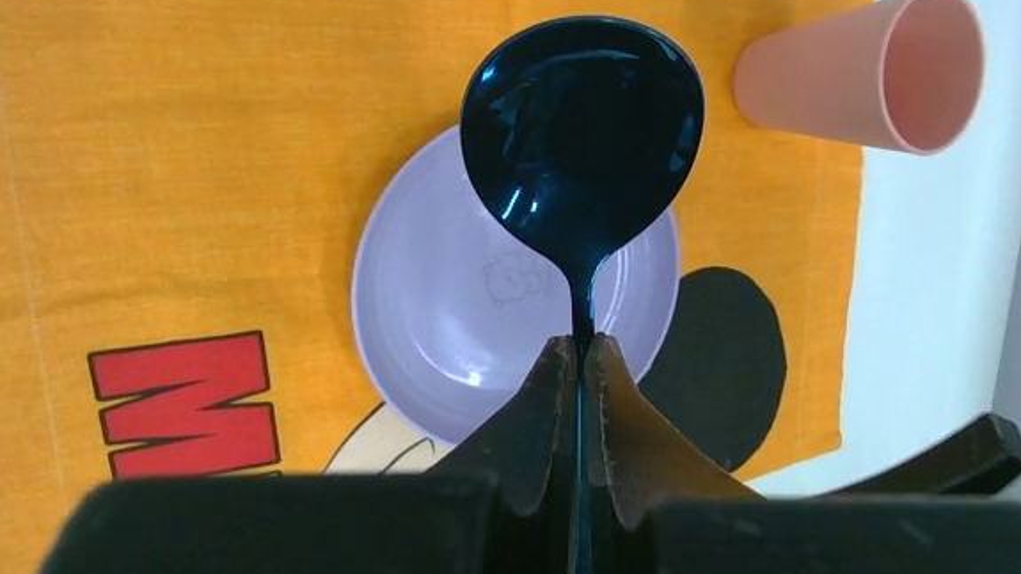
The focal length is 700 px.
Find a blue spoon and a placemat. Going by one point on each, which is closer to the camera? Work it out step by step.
Blue spoon: at (581, 109), depth ≈ 13.1 cm
Placemat: at (245, 18), depth ≈ 32.0 cm
Compare the depths: 13.1 < 32.0
Closer: blue spoon
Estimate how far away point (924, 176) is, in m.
0.57
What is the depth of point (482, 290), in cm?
40.1
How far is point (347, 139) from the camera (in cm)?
35.1
